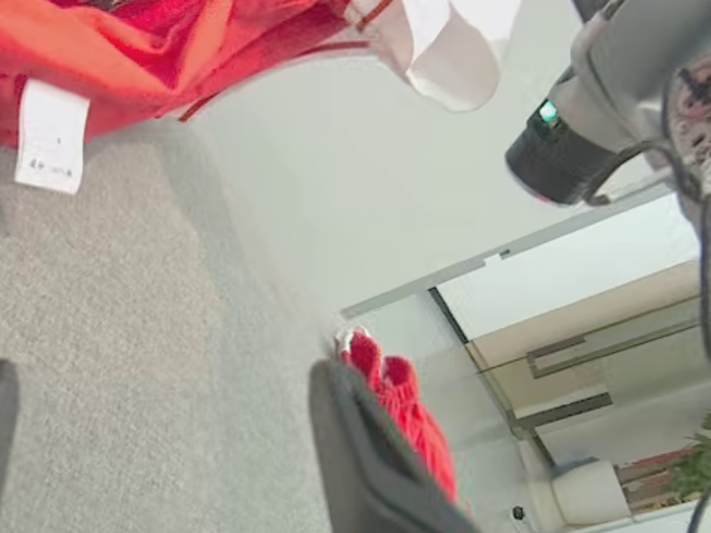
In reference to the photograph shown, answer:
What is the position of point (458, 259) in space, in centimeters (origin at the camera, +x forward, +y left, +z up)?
(104.4, -12.8, 0.6)

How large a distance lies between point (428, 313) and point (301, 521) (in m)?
3.79

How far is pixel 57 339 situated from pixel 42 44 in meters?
0.09

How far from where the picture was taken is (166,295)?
1.029 ft

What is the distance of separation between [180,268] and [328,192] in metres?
0.60

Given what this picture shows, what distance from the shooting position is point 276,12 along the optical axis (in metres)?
0.32

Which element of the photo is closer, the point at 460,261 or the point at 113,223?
the point at 113,223

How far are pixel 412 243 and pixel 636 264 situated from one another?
3.77 meters

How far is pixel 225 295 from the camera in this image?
383 mm

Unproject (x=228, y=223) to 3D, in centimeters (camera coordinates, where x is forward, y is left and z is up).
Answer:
(44.2, 7.5, 2.6)

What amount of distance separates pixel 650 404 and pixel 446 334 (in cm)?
153.2

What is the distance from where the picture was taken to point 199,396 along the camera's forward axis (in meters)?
0.31

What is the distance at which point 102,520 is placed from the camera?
0.733ft

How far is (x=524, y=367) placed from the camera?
4.86 meters

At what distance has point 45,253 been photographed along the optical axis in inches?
9.33

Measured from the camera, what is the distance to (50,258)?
24.0 centimetres

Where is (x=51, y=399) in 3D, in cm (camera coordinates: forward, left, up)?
(21.6, 9.4, -4.1)

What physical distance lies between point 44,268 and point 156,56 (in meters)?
0.08

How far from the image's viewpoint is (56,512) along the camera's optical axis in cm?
20.4
